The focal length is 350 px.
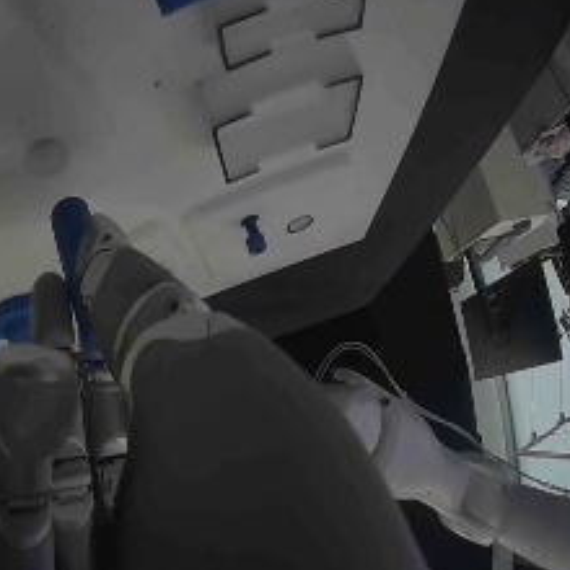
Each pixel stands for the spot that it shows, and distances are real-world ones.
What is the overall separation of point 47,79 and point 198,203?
12.9cm

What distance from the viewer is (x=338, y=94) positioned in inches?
6.02

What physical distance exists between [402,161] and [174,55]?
194mm

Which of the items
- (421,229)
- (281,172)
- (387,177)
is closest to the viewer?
(281,172)

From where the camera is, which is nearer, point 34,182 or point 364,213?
point 34,182

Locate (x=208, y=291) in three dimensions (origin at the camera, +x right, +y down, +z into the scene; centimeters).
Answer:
(-7.7, 0.5, 35.3)

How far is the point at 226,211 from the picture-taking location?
0.743 ft

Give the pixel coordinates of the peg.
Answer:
(73,239)

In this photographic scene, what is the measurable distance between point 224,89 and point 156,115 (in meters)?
0.033

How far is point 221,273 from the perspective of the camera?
32.2 centimetres

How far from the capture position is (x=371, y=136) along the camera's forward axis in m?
0.221

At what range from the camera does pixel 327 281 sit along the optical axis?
49.8 centimetres

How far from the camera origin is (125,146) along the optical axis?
0.150 meters

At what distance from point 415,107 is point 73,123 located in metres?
0.188

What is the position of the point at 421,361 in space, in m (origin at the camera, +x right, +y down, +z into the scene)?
(0.577, 0.226, 1.442)

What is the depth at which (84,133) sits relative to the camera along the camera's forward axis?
0.400 feet

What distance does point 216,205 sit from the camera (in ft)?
0.728

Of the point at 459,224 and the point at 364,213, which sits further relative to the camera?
the point at 459,224
